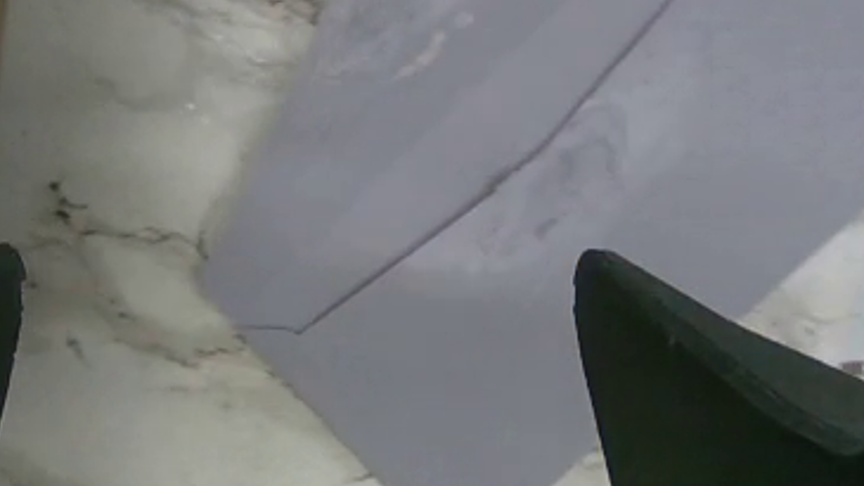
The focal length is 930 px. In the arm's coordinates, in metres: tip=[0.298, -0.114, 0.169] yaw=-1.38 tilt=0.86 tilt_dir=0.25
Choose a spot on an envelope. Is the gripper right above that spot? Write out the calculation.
Envelope: pixel (623, 58)
Spot straight below the gripper: (354, 202)
Offset right in the picture ~ 0.086 m
Offset up in the picture ~ 0.046 m
Picture right, in the arm's axes = (cos(yaw), sin(yaw)) = (cos(-1.38), sin(-1.38)) = (0.190, -0.982)
Picture up, in the arm's axes = (-sin(yaw), cos(yaw)) = (0.982, 0.190)
Move = offset right * picture right + offset up * picture up = 0.086 * (0.190, -0.982) + 0.046 * (0.982, 0.190) = (0.062, -0.076) m
Target = tip + move = (0.298, -0.114) + (0.062, -0.076) = (0.360, -0.190) m
Distance to move = sqrt(0.062**2 + (-0.076)**2) = 0.098 m
Lined up (within 0.02 m)? 0.098 >= 0.02, so no
